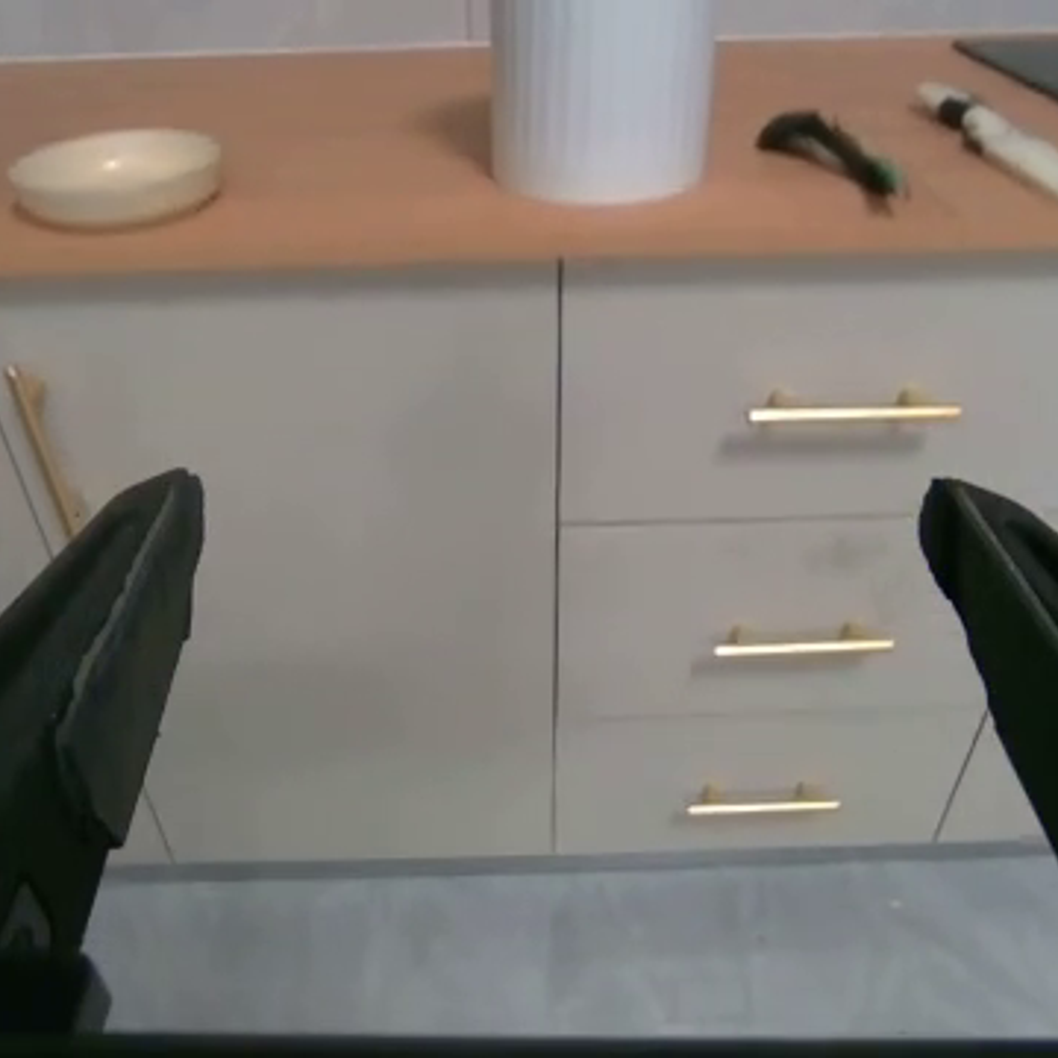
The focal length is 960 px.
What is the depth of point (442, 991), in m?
0.942
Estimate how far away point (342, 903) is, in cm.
100.9
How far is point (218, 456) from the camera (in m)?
0.658
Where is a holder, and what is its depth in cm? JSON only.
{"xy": [598, 95], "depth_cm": 53.4}
